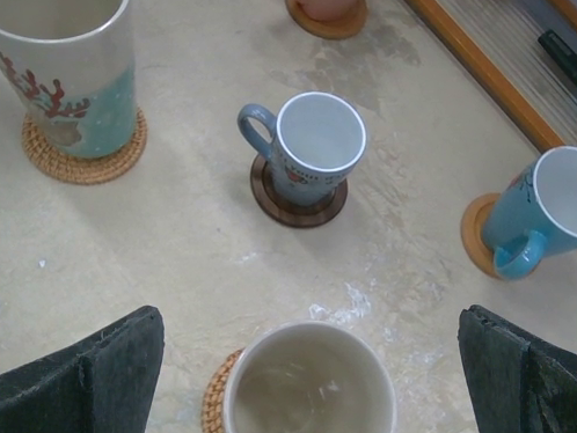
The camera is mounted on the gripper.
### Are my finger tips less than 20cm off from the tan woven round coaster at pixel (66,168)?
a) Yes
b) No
b

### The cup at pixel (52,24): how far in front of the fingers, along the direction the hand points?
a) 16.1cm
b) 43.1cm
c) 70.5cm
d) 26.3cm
d

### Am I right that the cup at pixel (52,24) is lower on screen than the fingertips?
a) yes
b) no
b

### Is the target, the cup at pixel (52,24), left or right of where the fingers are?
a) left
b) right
a

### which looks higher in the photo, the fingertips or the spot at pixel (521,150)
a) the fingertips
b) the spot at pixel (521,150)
b

